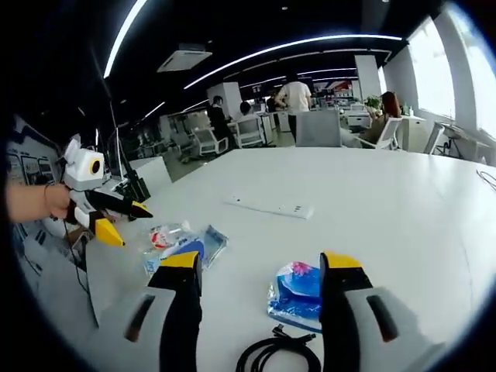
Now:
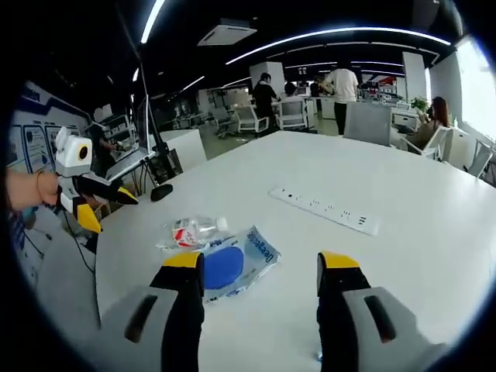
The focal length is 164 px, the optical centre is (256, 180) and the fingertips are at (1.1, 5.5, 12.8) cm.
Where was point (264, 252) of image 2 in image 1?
[217, 240]
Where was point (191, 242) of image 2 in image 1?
[164, 243]
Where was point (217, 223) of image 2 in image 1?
[182, 226]
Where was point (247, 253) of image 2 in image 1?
[206, 243]
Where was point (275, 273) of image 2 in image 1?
[227, 254]
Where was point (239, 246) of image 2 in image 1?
[200, 240]
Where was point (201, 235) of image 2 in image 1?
[171, 237]
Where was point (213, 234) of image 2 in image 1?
[180, 234]
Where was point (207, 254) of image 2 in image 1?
[177, 250]
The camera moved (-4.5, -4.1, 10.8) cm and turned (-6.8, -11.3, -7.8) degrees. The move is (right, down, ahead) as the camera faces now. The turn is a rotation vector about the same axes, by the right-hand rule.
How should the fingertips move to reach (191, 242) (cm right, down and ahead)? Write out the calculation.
In image 1: (164, 243)
Lens distortion: too large to triangulate
Depth by eye ≈ 30.4 cm
Right of the camera ≈ -13.6 cm
Down from the camera ≈ 12.9 cm
Offset = (right, down, depth) − fingertips = (-13.6, 12.9, 30.4) − (1.1, 5.5, 12.8) = (-14.7, 7.4, 17.6) cm
Between the fingers? no
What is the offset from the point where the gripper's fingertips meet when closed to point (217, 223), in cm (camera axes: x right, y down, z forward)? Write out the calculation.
In image 1: (182, 226)
Lens distortion: small
Without the rotation = (182, 226) rotated by (6.8, 11.3, 7.8) degrees = (216, 196)
Disparity in y = 196 − 223 = -27 px
Pixels from centre = 196 − 180 = 16 px
Depth = (focal length × move down − pixels from centre × move ahead) / disparity = (164 × (-4.1) − 16 × 10.8) / (-27) = (-672.4 − 172.8) / (-27) = -845.2 / (-27) = 31.3 cm
Right of the camera ≈ -7.8 cm
Down from the camera ≈ 8.7 cm
Offset = (right, down, depth) − fingertips = (-7.8, 8.7, 31.3) − (1.1, 5.5, 12.8) = (-8.9, 3.2, 18.5) cm
Between the fingers? no
